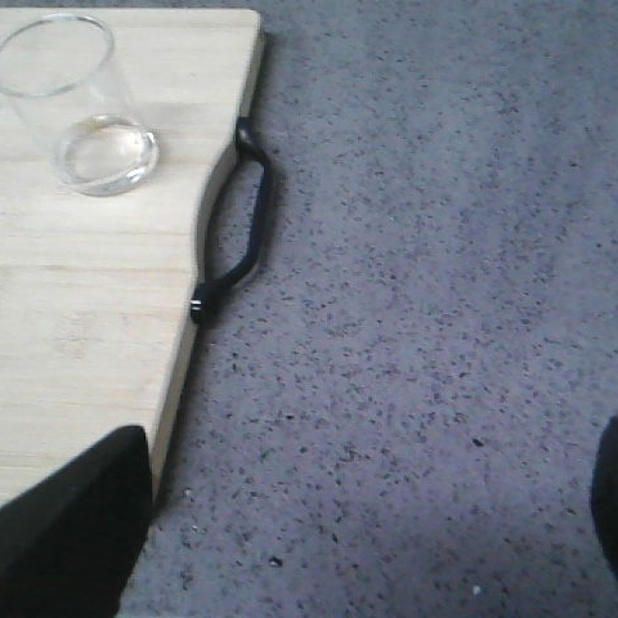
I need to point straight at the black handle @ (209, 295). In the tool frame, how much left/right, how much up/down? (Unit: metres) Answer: It's 0.07 metres left and 0.02 metres down in the gripper's frame.
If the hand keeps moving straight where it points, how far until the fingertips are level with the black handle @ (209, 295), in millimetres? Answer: Around 146 millimetres forward.
